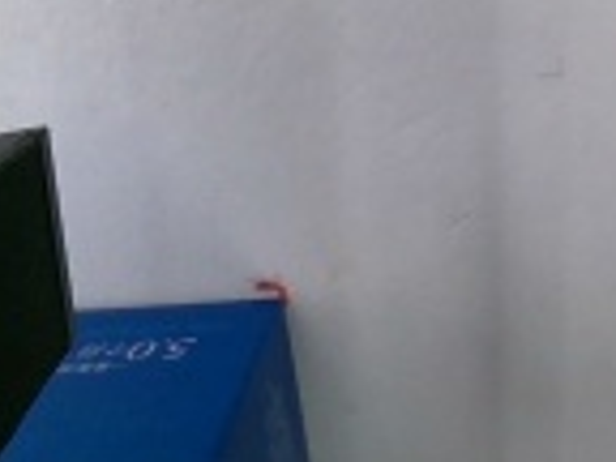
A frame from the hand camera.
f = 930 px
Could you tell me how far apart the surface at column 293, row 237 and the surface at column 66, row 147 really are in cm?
around 6.9 centimeters
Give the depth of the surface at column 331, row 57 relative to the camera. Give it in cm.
around 25.2 centimeters
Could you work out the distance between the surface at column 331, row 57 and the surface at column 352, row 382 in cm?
around 10.0 centimeters
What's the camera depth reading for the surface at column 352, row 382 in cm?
around 28.8 centimeters
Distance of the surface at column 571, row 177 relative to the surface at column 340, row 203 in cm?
around 6.6 centimeters
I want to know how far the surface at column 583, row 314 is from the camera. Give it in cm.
around 26.8 centimeters
